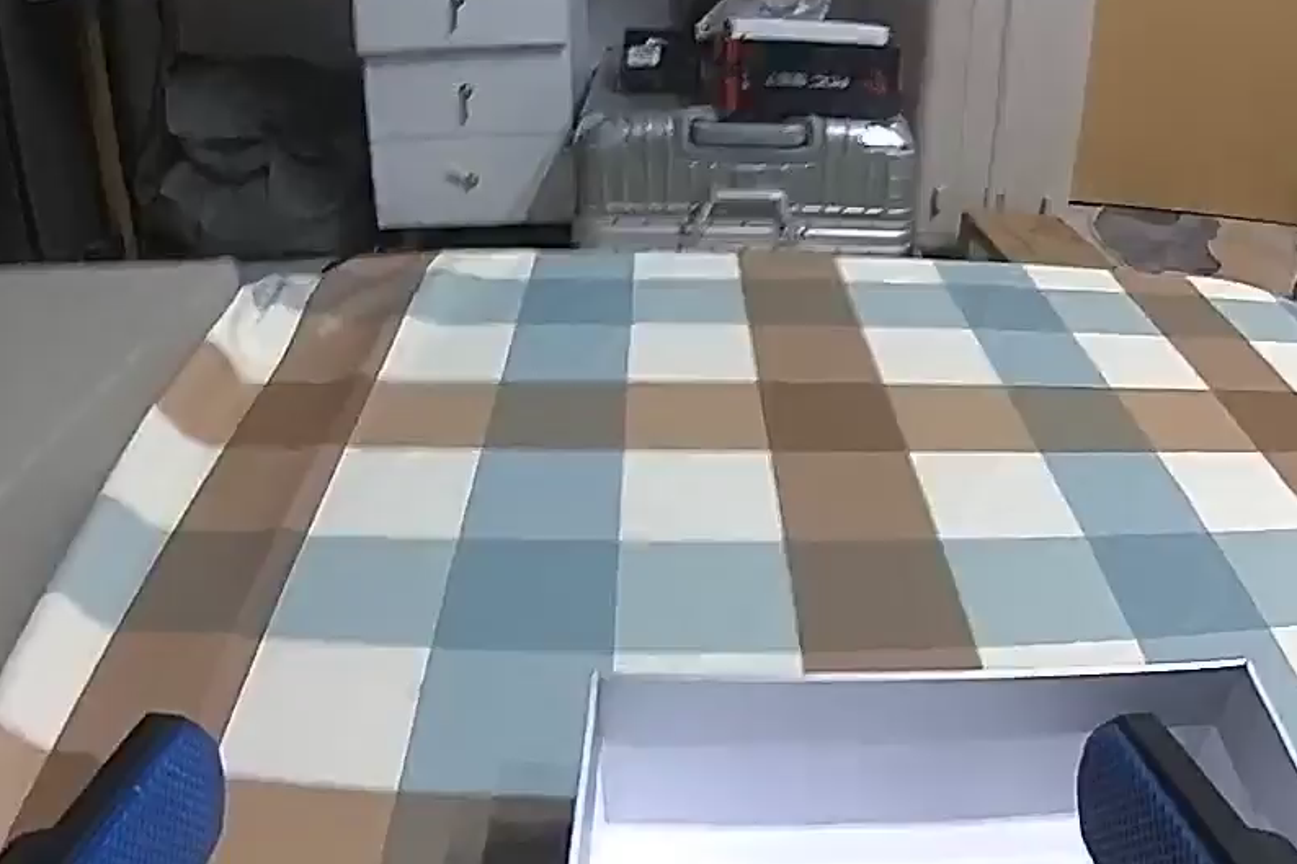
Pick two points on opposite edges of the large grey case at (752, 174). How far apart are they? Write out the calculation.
Actual span ≈ 45.7 cm
Opposite edges: (575, 161), (913, 186)
Span in the image = √((913 - 575)² + (186 - 161)²) = 339 px
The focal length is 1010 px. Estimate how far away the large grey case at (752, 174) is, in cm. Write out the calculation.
Distance = focal length × actual span / span in the image = 1010 × 45.7 / 339 = 136.2 cm
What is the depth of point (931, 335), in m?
0.54
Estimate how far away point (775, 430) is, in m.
0.45
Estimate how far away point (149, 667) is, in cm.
32.1
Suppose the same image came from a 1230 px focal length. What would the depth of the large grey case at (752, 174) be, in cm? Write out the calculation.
Distance = focal length × actual span / span in the image = 1230 × 45.7 / 339 = 165.8 cm
